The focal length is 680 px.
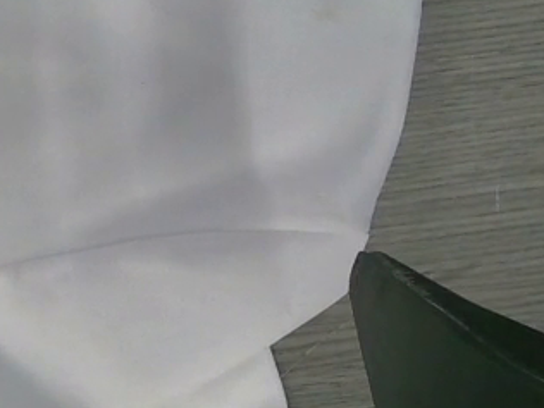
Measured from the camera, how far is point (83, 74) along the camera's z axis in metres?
0.202

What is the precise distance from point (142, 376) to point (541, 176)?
150 mm

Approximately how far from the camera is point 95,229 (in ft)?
0.716

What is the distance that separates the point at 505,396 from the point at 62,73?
0.525 ft

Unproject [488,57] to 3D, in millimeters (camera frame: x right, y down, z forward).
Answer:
(66, -45, 217)

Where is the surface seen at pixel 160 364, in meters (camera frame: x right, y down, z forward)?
(-0.039, 0.056, 0.236)

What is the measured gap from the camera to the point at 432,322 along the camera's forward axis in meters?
0.109

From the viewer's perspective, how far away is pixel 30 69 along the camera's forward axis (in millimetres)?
200

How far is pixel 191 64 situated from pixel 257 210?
2.06 inches

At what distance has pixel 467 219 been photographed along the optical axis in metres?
0.234

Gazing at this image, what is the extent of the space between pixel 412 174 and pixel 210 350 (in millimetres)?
90

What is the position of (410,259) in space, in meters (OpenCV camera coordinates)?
(0.045, 0.018, 0.236)

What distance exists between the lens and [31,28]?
196 mm

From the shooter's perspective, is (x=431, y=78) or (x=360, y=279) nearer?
(x=360, y=279)

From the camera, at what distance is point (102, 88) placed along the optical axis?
0.670 feet

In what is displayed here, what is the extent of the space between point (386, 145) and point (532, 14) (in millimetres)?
58

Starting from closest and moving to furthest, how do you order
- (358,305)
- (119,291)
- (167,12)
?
(358,305) < (167,12) < (119,291)

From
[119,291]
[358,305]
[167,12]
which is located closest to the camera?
[358,305]

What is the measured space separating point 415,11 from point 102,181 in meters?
0.110

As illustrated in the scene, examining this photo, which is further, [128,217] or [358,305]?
[128,217]

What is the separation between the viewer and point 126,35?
0.658ft

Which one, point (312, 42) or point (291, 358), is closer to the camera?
point (312, 42)

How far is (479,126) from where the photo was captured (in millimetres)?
224
